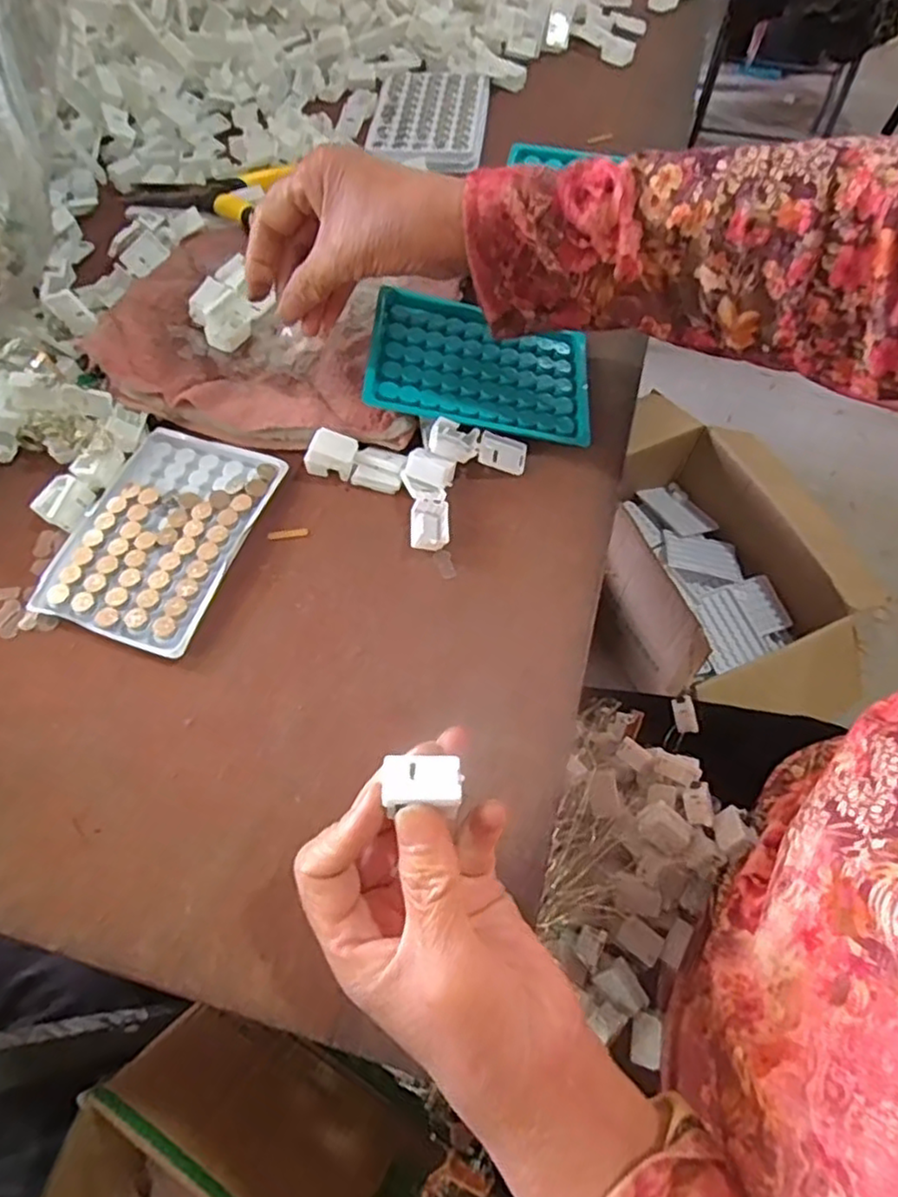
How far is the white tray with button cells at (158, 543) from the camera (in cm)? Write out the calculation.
Edges: (214, 443), (103, 637)
Actual span ≈ 12.3 cm
Apparent span = √((214 - 103)² + (637 - 443)²) = 224 px
Focal length ≈ 670 px
Depth = focal length × actual span / apparent span = 670 × 12.3 / 224 = 36.8 cm
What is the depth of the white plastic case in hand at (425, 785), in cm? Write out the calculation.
Edges: (379, 784), (463, 784)
Actual span ≈ 2.9 cm
Apparent span = 463 - 379 = 84 px
Depth = focal length × actual span / apparent span = 670 × 2.9 / 84 = 23.1 cm
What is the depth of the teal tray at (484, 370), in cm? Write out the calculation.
Edges: (370, 345), (589, 391)
Actual span ≈ 13.4 cm
Apparent span = √((589 - 370)² + (391 - 345)²) = 224 px
Depth = focal length × actual span / apparent span = 670 × 13.4 / 224 = 40.1 cm
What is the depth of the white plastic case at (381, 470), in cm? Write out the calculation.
Edges: (352, 471), (402, 484)
Actual span ≈ 2.9 cm
Apparent span = √((402 - 352)² + (484 - 471)²) = 52 px
Depth = focal length × actual span / apparent span = 670 × 2.9 / 52 = 37.4 cm
